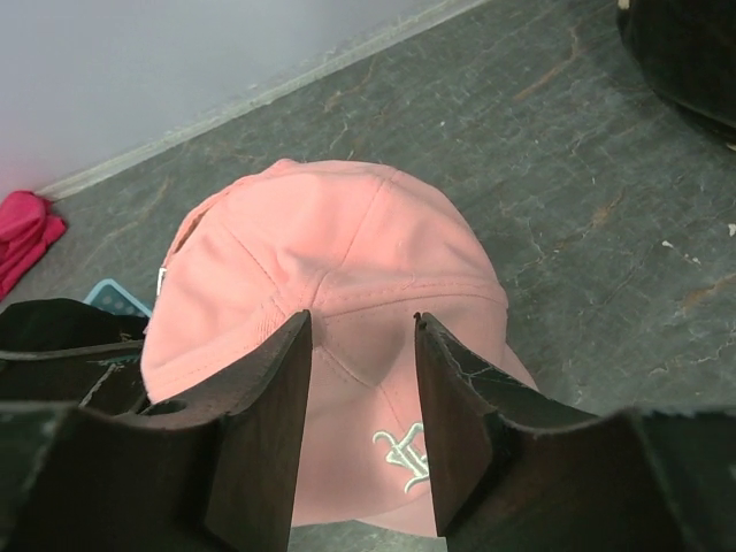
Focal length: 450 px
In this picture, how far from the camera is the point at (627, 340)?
354 mm
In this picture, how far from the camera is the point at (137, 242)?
614 mm
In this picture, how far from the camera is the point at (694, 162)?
388 mm
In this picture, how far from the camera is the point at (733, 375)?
321 mm
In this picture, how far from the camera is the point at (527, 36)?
510 mm
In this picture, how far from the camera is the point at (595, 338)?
363 mm
